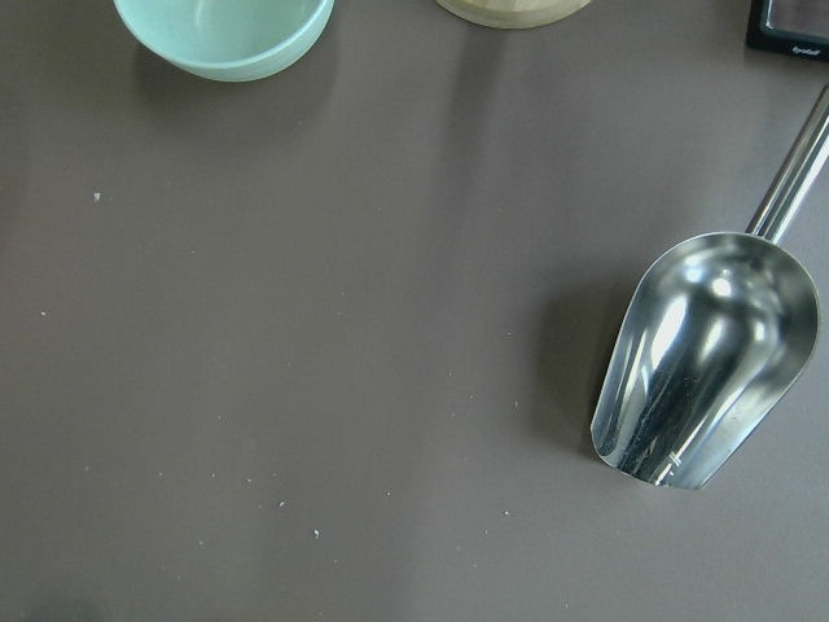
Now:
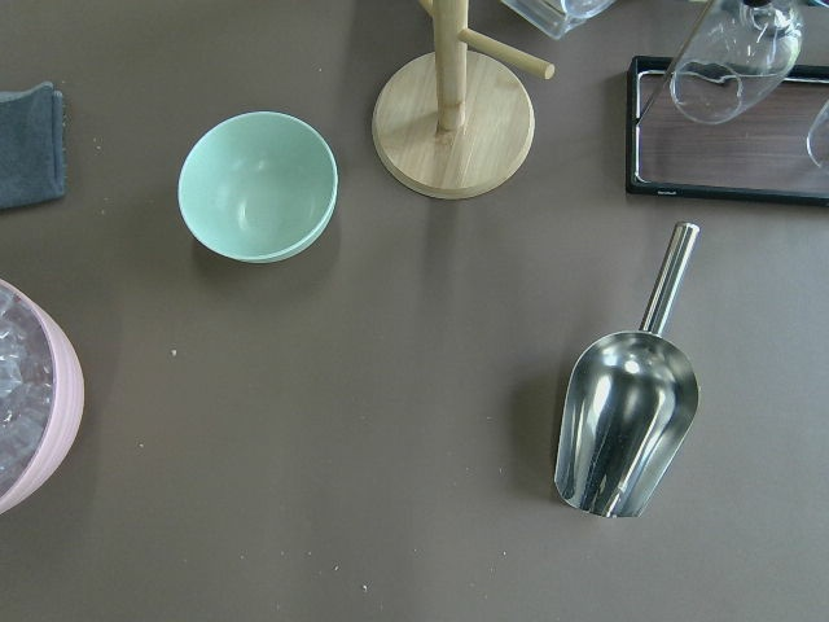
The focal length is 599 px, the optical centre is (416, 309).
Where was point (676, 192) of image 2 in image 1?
[820, 52]
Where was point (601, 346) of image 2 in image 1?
[684, 252]
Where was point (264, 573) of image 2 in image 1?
[188, 498]
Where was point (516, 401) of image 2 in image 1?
[550, 315]
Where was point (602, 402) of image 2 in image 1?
[673, 331]
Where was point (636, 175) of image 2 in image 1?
[766, 21]
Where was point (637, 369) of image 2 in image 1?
[729, 292]
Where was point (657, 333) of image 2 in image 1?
[772, 239]
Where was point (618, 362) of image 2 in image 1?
[703, 278]
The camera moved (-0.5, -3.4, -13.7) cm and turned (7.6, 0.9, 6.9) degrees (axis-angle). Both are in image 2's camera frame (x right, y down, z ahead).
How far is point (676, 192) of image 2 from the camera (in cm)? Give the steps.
In image 1: (820, 52)
Lens distortion: small
Without the rotation = (820, 52) rotated by (-7.6, -0.9, -6.9) degrees = (760, 101)
Parallax in y = 101 - 192 = -91 px
Pixels from centre = 101 - 309 = -208 px
Depth = (focal length * move down - pixels from centre * move ahead) / parallax = (599 * (-3.4) - (-208) * (-13.7)) / (-91) = (-2036.6 - 2849.6) / (-91) = -4886.2 / (-91) = 53.7 cm
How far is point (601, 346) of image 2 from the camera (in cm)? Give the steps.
In image 1: (684, 252)
Lens distortion: small
Without the rotation = (684, 252) rotated by (-7.6, -0.9, -6.9) degrees = (667, 301)
Parallax in x = 667 - 601 = 66 px
Pixels from centre = 667 - 416 = 251 px
Depth = (focal length * move right - pixels from centre * move ahead) / parallax = (599 * (-0.5) - 251 * (-13.7)) / 66 = (-299.5 - (-3438.7)) / 66 = 3139.2 / 66 = 47.6 cm
